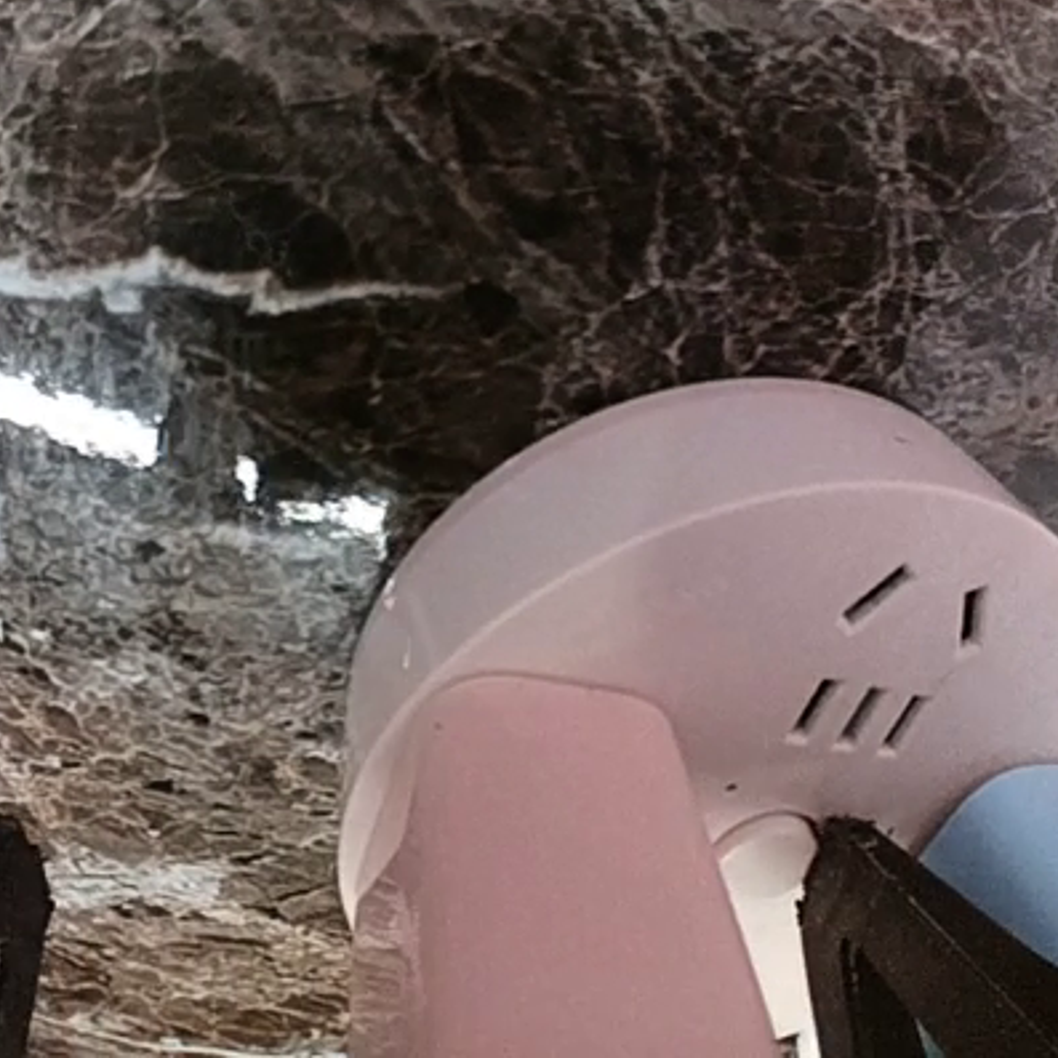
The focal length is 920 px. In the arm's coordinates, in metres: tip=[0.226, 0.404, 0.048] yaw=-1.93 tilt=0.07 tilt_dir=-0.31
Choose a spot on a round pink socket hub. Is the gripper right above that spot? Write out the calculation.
Round pink socket hub: at (774, 558)
Going straight down, the gripper lands at: (430, 708)
Gap right in the image ≈ 0.032 m
Gap up in the image ≈ 0.042 m
Image right, in the arm's axes = (cos(yaw), sin(yaw)) = (cos(-1.93), sin(-1.93)) = (-0.352, -0.936)
Image up, in the arm's axes = (-sin(yaw), cos(yaw)) = (0.936, -0.352)
Move = gap right × image right + gap up × image up = 0.032 × (-0.352, -0.936) + 0.042 × (0.936, -0.352) = (0.028, -0.045) m
Goal = tip + move = (0.226, 0.404) + (0.028, -0.045) = (0.254, 0.359) m
Length of the move = √(0.028² + (-0.045)²) = 0.053 m
Lined up (within 0.02 m)? 0.053 ≥ 0.02, so no
